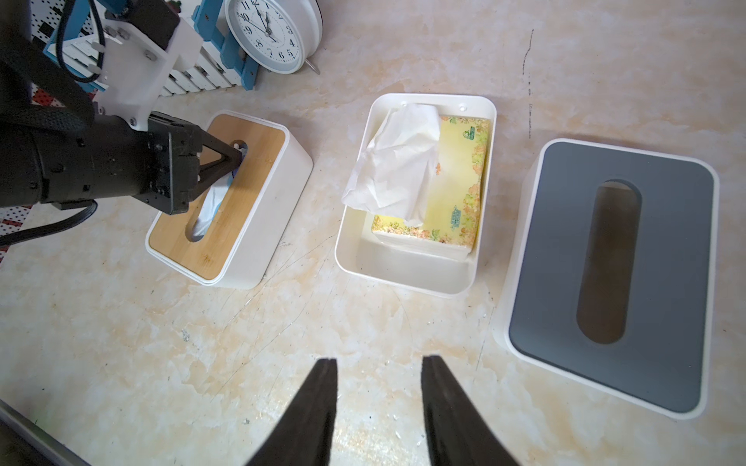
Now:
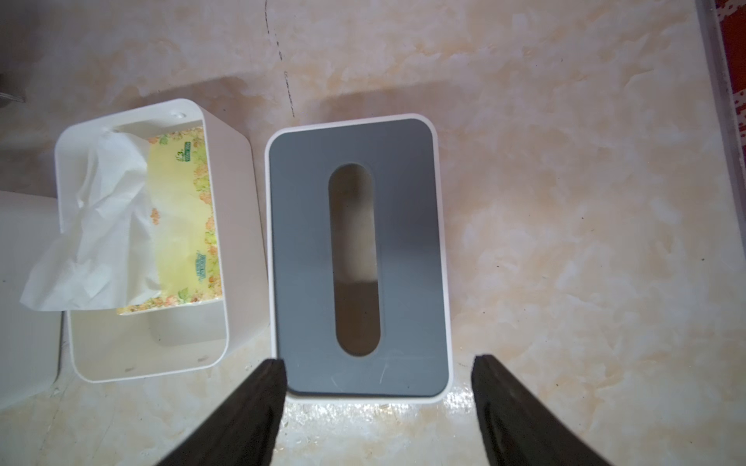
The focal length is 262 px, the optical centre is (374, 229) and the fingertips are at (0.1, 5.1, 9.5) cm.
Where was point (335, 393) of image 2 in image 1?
[561, 367]
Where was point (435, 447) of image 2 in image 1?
out of view
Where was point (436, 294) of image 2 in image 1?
[697, 313]
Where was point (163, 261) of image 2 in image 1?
[431, 203]
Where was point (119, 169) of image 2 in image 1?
[414, 130]
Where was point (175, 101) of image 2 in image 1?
[470, 97]
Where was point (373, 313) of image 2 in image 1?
[618, 310]
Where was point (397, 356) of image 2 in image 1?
[638, 358]
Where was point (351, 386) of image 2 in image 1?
[581, 366]
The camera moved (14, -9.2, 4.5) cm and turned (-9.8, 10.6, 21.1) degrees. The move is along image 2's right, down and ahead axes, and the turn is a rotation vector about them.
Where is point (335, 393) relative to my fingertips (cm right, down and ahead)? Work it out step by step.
Same point in image 1: (561, 367)
Lens distortion: small
Without the rotation = (561, 367) rotated by (9.8, -10.6, -21.1) degrees = (513, 248)
Shift in x = 513 - 335 = 178 px
Pixels from centre = 513 - 374 = 139 px
Depth = (focal length * move right - pixels from centre * move ahead) / shift = (262 * 14 - 139 * 4.5) / 178 = (3668 - 625.5) / 178 = 3042.5 / 178 = 17.1 cm
Right of the camera ≈ -2.6 cm
Down from the camera ≈ 10.0 cm
Offset = (right, down, depth) - fingertips = (-2.6, 10.0, 17.1) - (0.1, 5.1, 9.5) = (-2.7, 4.9, 7.6) cm
Would closing now pinch that exact spot? no
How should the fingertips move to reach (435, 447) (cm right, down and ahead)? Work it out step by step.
Same point in image 1: out of view, so can't triangulate
Depth by eye ≈ 21.5 cm
Right of the camera ≈ 5.0 cm
Down from the camera ≈ 16.8 cm
Offset = (right, down, depth) - fingertips = (5.0, 16.8, 21.5) - (0.1, 5.1, 9.5) = (4.9, 11.7, 12.0) cm
Would closing now pinch that exact spot? no
